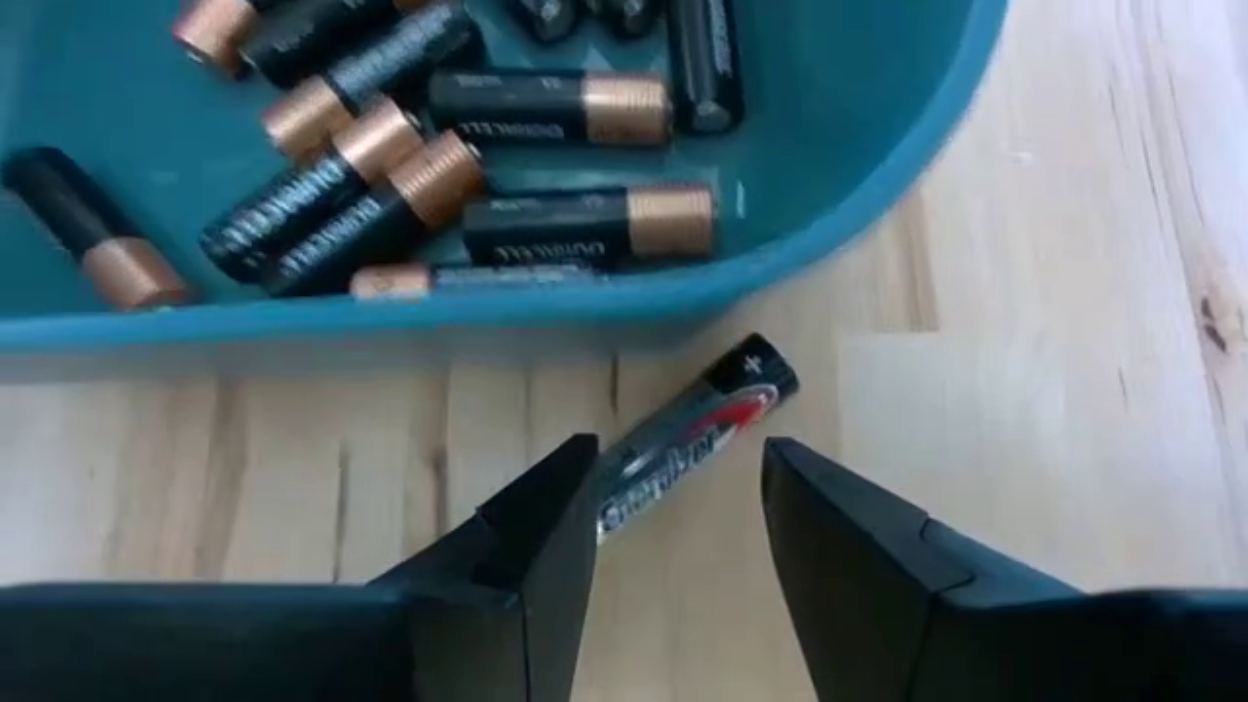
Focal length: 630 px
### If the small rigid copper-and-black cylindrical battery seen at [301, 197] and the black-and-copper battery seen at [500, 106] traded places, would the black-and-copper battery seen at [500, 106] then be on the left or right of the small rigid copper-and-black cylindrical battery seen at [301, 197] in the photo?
left

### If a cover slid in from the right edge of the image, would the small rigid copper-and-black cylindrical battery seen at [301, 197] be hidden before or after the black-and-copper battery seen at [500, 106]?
after

